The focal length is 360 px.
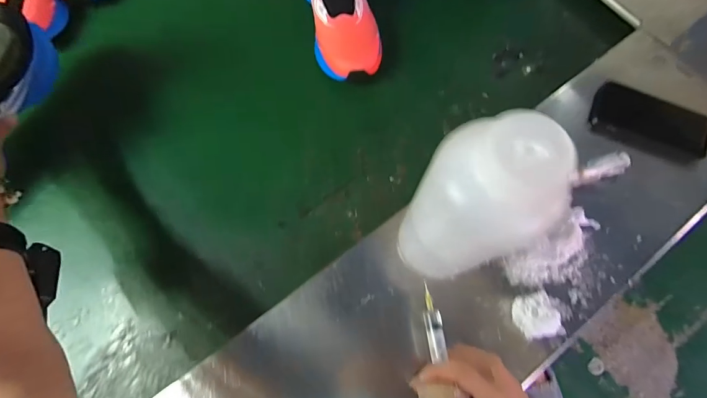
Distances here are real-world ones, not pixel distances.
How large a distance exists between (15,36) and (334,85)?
1.244ft

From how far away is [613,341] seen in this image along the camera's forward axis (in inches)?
43.54

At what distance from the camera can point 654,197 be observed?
470 millimetres

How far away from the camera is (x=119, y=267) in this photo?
0.461 m

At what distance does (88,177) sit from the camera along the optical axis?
500mm

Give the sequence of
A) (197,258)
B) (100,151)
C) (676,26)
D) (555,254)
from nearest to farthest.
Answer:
(555,254)
(197,258)
(100,151)
(676,26)

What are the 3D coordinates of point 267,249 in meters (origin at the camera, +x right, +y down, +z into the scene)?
(-0.110, 0.065, 0.465)

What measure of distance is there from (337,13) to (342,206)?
0.894ft

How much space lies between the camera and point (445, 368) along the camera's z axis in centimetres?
34.2

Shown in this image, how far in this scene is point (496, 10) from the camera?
23.03 inches

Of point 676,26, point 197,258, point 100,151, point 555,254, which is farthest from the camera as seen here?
point 676,26

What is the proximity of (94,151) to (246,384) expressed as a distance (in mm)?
380

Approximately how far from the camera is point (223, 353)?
0.399 meters

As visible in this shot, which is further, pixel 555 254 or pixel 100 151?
pixel 100 151

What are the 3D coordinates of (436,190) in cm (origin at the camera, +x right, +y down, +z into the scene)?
(6.0, -0.6, 26.0)

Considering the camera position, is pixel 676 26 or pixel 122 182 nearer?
pixel 122 182

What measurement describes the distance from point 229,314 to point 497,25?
58.6cm

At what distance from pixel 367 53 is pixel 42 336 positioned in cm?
47.8

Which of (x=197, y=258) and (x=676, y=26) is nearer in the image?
(x=197, y=258)

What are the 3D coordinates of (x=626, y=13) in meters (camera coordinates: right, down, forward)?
(0.424, -0.287, 0.562)

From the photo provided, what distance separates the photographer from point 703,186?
454 millimetres

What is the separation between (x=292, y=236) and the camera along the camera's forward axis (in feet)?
1.548
